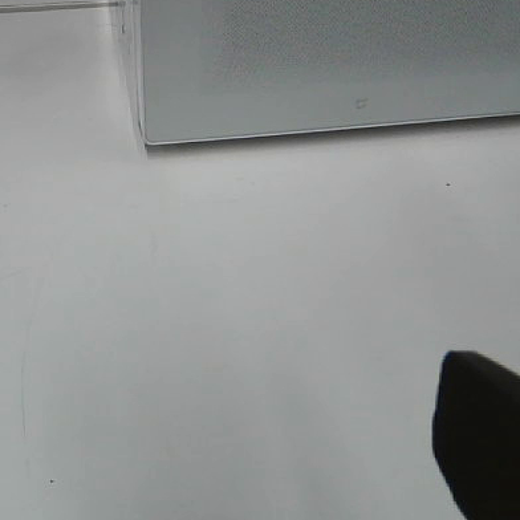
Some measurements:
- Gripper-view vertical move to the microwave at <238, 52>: up
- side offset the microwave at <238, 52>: right: 4.8 cm
